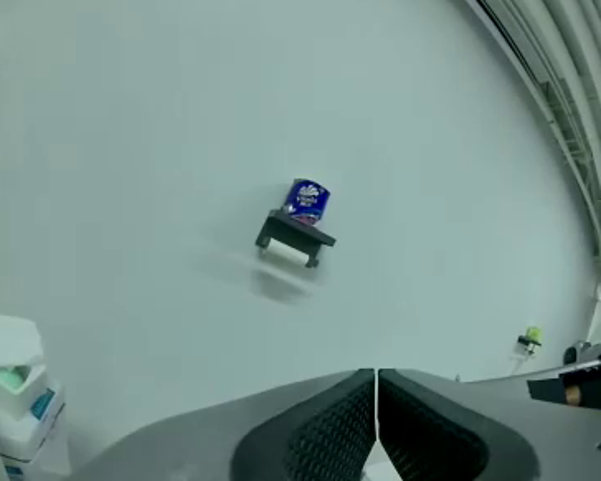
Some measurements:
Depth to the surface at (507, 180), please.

About 994mm

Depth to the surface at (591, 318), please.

About 2137mm

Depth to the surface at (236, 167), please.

About 632mm

